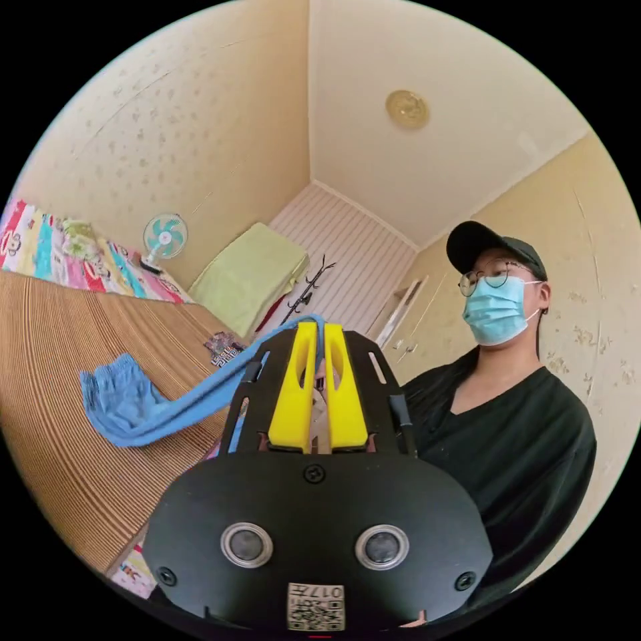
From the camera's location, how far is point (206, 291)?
197.5 cm

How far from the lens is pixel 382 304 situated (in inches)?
108.72

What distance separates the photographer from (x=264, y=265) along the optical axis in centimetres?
216.3

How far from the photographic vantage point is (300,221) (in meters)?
2.587

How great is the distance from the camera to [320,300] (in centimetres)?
265.6

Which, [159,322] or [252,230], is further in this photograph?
[252,230]

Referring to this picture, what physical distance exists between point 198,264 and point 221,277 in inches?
12.64

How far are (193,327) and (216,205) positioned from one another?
4.547 feet

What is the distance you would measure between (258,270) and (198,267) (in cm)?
72.9

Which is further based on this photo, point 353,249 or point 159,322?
point 353,249

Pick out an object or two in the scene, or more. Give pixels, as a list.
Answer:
- gathered waistband [122, 364]
- brown striped bamboo mat [60, 374]

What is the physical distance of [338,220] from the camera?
2.656 m

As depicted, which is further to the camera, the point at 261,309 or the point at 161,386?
the point at 261,309

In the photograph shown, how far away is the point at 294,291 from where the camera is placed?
2584 millimetres

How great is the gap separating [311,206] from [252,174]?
46.66 inches

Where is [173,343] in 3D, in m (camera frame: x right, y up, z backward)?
(-0.750, -0.082, -0.771)

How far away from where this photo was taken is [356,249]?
2.703 m

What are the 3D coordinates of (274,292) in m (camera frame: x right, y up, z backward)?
(-0.592, 0.431, -2.229)
